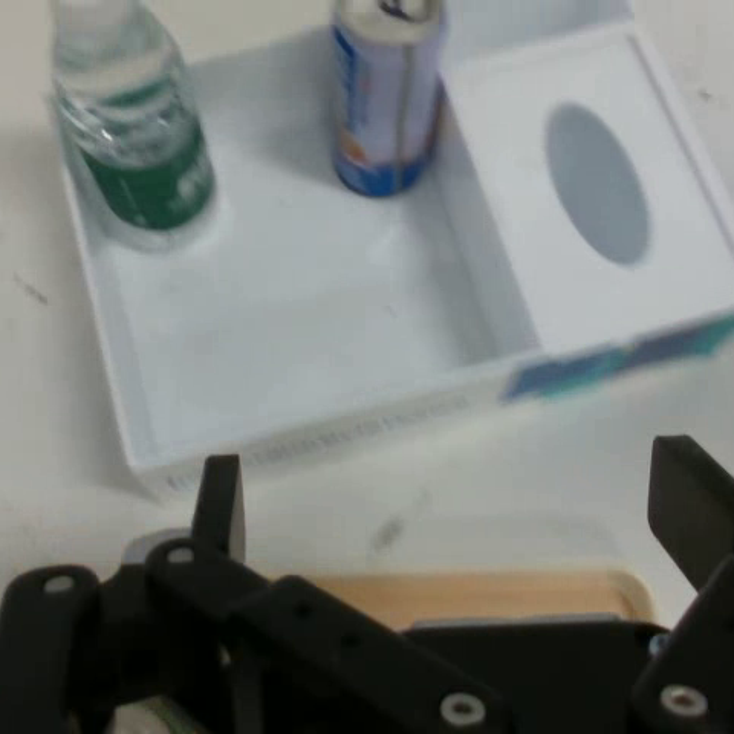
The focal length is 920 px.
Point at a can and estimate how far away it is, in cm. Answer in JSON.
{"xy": [387, 92], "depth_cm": 43.1}
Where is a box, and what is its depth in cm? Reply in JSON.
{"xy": [308, 331], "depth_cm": 50.1}
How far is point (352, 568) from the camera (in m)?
0.462
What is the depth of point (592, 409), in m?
0.484
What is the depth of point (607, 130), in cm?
45.2
